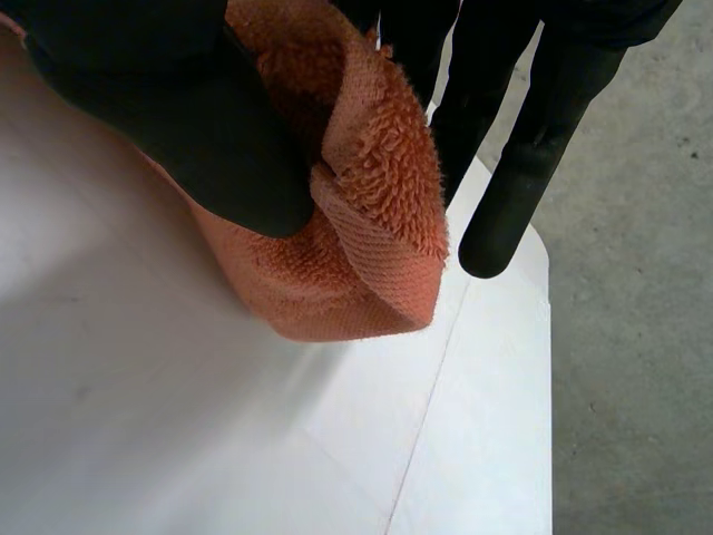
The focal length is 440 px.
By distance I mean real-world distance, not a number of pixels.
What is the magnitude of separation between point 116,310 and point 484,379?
0.252m

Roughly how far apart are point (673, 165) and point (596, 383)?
1.252 ft

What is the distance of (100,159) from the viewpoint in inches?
7.67

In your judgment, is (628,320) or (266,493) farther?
(628,320)

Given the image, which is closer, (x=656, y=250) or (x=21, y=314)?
(x=21, y=314)

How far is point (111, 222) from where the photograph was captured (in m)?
0.184

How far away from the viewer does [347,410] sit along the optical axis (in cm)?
21.7

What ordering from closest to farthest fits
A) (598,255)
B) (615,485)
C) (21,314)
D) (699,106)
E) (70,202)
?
1. (21,314)
2. (70,202)
3. (699,106)
4. (598,255)
5. (615,485)

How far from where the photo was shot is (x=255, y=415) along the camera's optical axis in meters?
0.184

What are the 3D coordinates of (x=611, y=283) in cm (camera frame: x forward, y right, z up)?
(66.0, 39.1, -3.0)

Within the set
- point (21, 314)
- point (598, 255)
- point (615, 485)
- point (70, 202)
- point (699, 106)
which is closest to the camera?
point (21, 314)

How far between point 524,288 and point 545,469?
0.213 m

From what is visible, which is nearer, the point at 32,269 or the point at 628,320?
the point at 32,269

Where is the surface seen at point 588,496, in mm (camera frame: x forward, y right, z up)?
(871, 473, -466)

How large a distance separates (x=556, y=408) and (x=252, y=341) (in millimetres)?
767

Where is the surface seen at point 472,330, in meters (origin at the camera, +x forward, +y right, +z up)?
(0.348, 0.095, -0.053)

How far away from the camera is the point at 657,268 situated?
625 mm

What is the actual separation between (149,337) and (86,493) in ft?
0.184

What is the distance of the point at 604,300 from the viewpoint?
67.5 cm

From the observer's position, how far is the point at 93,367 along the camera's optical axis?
0.151 metres

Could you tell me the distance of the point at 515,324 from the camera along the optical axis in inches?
16.21

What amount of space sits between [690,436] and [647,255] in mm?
349

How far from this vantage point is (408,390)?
257 mm
